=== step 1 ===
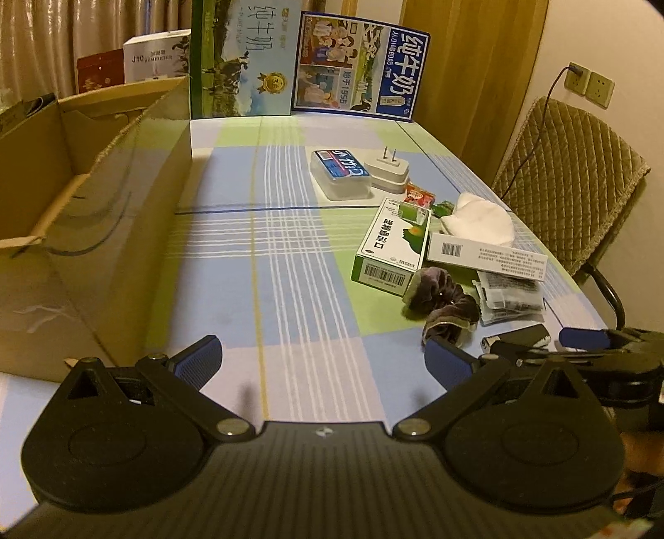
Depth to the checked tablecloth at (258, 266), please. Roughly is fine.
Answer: approximately 27 cm
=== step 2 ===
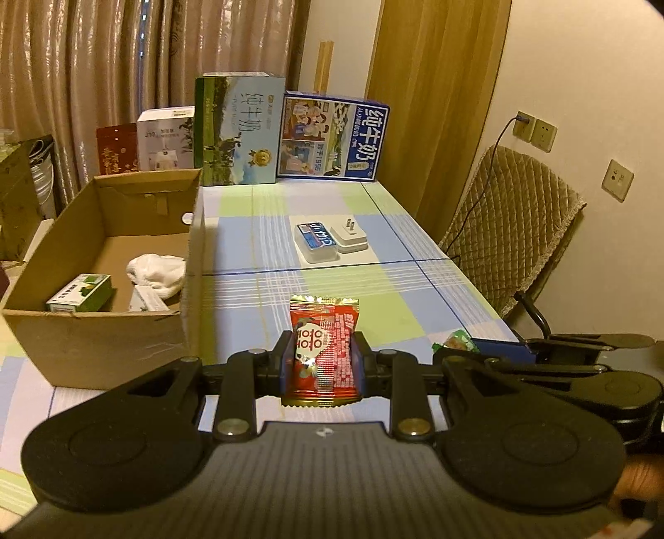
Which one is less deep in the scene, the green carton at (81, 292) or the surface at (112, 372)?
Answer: the surface at (112, 372)
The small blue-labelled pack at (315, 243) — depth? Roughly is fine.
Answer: approximately 53 cm
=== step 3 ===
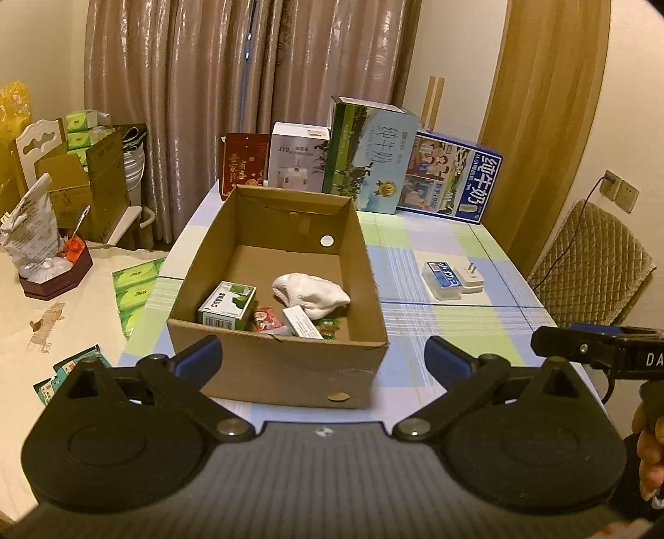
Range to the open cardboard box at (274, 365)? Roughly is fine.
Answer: approximately 29 cm
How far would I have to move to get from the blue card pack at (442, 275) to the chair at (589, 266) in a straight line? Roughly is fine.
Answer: approximately 70 cm
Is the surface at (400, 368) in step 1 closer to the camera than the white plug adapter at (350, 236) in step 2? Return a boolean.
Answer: true
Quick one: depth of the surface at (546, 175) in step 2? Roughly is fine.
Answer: approximately 72 cm
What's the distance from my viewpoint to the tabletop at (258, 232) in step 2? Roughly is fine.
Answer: approximately 59 cm
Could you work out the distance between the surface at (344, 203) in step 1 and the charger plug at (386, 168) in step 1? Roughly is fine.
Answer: approximately 8 cm
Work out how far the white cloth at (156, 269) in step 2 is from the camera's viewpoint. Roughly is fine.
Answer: approximately 39 cm
